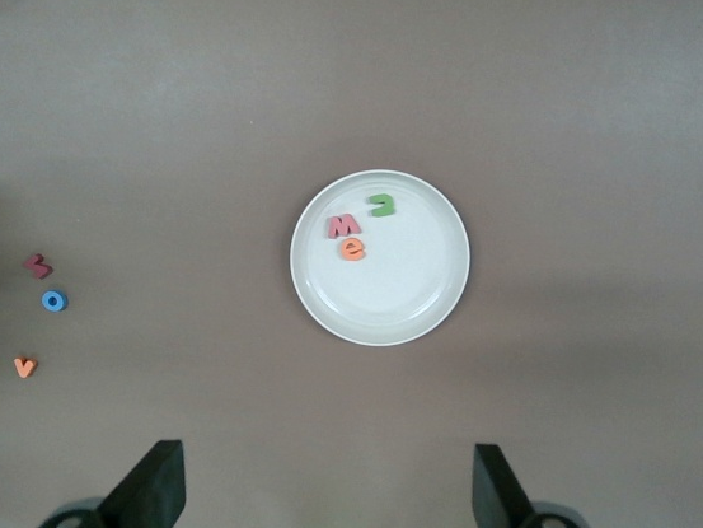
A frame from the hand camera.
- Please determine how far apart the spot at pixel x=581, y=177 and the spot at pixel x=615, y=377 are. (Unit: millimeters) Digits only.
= 247
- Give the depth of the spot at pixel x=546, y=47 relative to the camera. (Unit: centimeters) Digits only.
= 51.4
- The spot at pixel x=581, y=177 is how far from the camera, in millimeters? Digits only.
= 539
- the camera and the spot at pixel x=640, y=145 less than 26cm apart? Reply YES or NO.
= NO.
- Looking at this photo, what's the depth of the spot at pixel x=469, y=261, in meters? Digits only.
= 0.563
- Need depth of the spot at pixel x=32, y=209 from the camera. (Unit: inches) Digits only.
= 22.7
